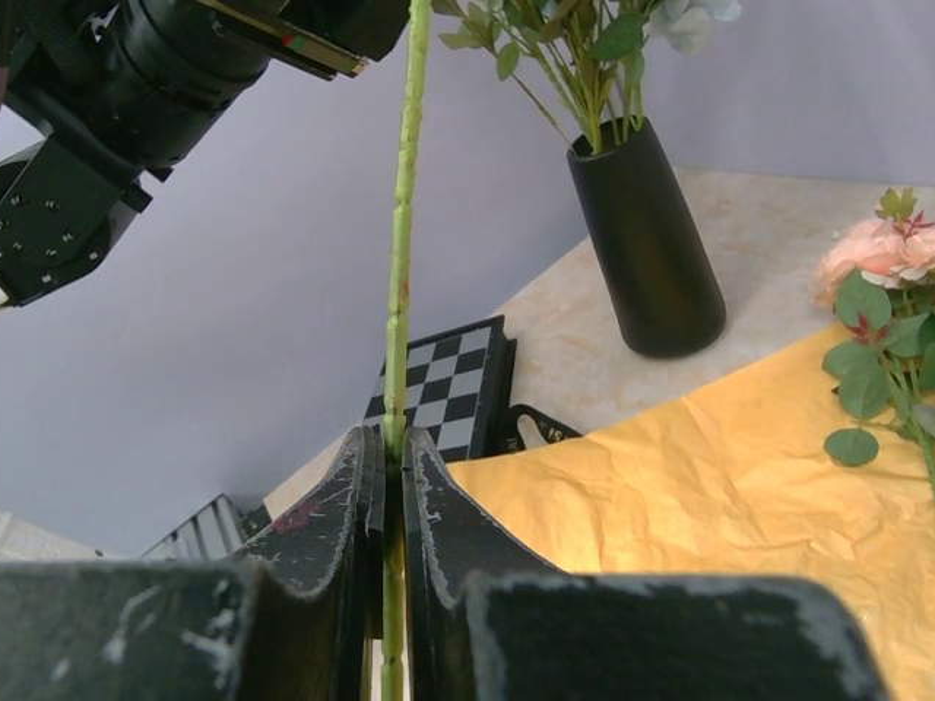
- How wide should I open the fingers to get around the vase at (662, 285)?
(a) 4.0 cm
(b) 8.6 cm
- b
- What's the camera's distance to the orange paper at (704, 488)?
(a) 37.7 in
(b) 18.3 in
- b
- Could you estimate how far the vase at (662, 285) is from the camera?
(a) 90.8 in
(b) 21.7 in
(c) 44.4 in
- b
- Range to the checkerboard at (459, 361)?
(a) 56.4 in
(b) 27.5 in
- b
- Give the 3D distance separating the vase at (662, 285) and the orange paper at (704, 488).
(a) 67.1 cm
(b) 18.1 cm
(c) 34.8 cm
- b
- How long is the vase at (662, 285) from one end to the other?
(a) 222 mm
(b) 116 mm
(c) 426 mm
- a
